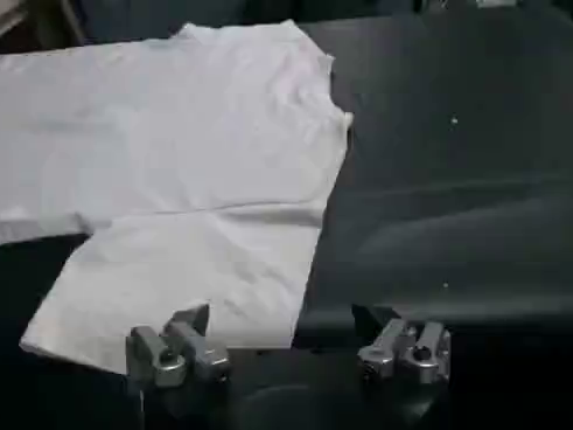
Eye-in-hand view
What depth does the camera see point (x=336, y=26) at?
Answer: 68.8 cm
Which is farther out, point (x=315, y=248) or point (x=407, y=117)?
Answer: point (x=407, y=117)
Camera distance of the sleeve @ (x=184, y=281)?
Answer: 29.1 cm
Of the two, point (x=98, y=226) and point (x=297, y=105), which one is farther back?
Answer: point (x=297, y=105)
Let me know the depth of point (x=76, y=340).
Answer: 25.7 cm
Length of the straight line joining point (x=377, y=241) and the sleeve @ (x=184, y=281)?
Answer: 16.1 cm
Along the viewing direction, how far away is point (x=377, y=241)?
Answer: 32.4 cm
